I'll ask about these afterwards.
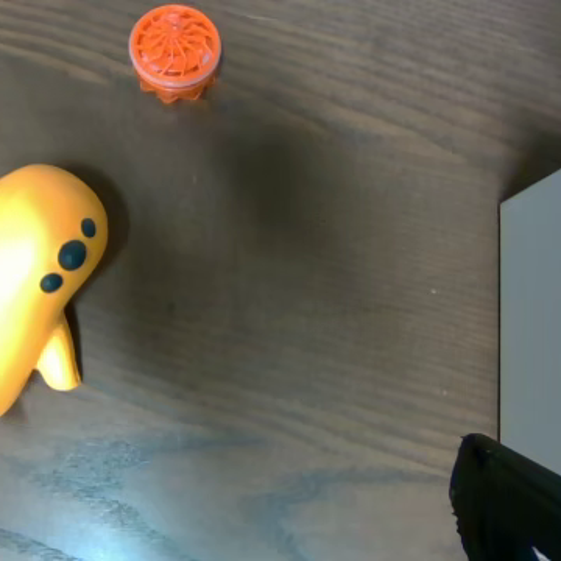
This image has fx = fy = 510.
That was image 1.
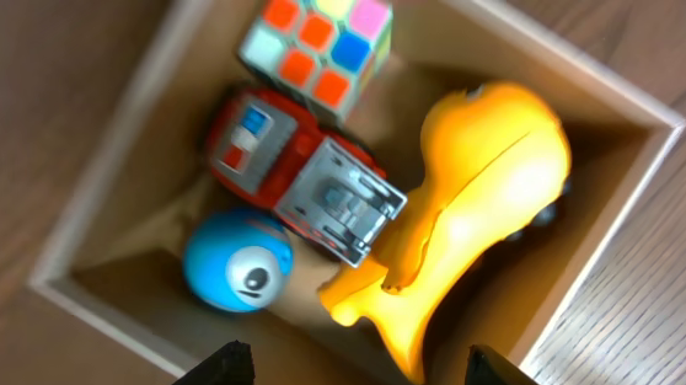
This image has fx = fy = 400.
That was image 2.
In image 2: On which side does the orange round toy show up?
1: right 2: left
1: right
